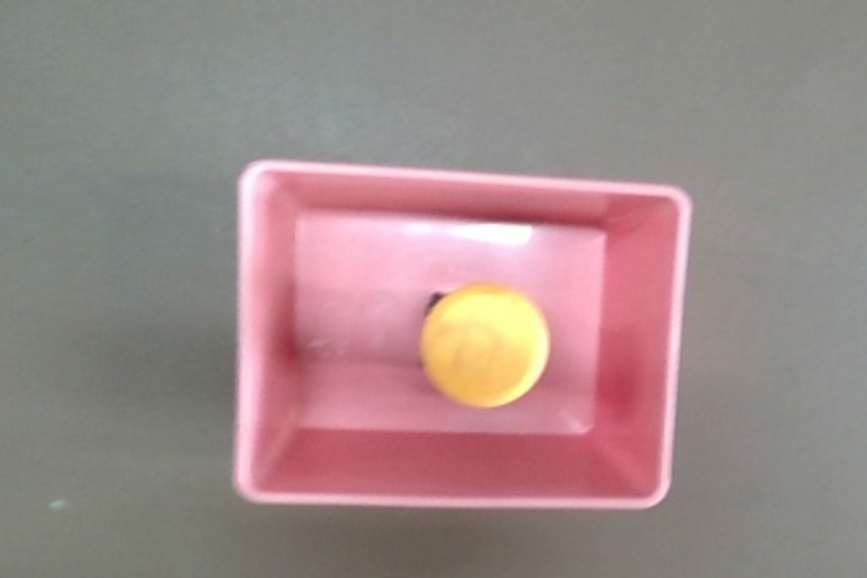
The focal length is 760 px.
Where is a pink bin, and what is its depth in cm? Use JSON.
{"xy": [346, 244], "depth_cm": 30.8}
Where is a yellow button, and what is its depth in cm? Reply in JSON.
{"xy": [486, 337], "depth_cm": 23.5}
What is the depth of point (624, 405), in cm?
30.2
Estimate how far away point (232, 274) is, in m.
0.30
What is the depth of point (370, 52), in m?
0.30
